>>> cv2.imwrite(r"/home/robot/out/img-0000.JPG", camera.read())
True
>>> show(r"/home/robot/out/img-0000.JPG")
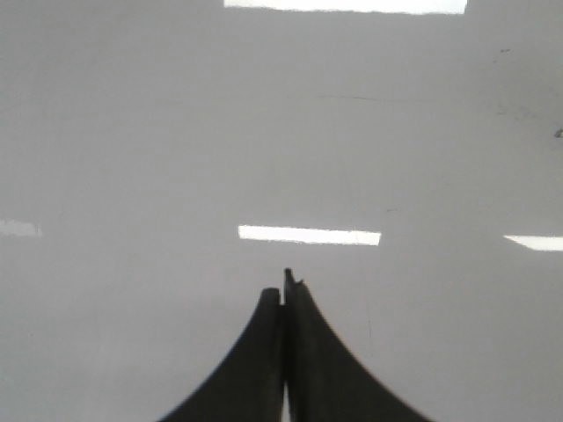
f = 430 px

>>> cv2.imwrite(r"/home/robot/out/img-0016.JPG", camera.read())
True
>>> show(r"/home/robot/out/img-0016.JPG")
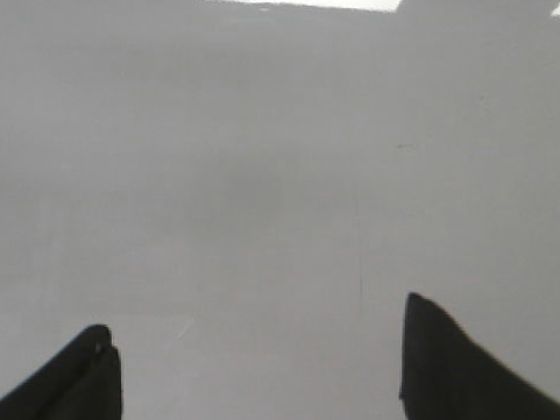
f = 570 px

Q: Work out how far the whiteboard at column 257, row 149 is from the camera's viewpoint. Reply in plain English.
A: Approximately 35.5 centimetres.
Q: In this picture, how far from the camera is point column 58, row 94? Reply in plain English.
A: The camera is 34.2 centimetres from point column 58, row 94.
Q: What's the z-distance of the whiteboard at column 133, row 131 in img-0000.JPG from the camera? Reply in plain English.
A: 37.2 centimetres or so.
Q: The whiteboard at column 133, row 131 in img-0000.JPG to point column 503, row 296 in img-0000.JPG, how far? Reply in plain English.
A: It comes to 33.2 centimetres.
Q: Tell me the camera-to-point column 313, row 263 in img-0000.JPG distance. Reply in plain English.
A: Its depth is about 35.1 centimetres.
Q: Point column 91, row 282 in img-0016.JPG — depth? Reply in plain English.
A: 37.6 centimetres or so.
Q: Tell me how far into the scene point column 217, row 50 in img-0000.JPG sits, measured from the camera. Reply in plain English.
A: I'd say 38.5 centimetres.
